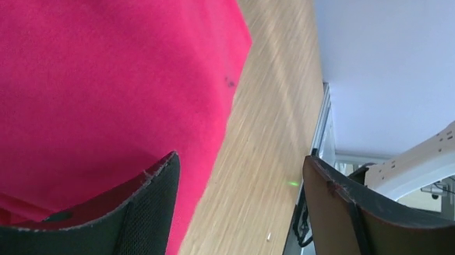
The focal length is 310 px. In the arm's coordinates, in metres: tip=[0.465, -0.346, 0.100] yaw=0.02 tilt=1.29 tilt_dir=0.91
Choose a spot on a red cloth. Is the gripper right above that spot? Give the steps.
Red cloth: pixel (125, 40)
Where the gripper would land: (176, 150)
Gap right in the image ≈ -0.032 m
Gap up in the image ≈ 0.053 m
Image right, in the arm's axes = (cos(yaw), sin(yaw)) = (cos(0.02), sin(0.02)) = (1.000, 0.020)
Image up, in the arm's axes = (-sin(yaw), cos(yaw)) = (-0.020, 1.000)
Move = gap right × image right + gap up × image up = -0.032 × (1.000, 0.020) + 0.053 × (-0.020, 1.000) = (-0.033, 0.052) m
Goal = tip + move = (0.465, -0.346) + (-0.033, 0.052) = (0.432, -0.294) m
Length of the move = √((-0.033)² + 0.052²) = 0.062 m
Lined up (within 0.02 m)? 0.062 ≥ 0.02, so no
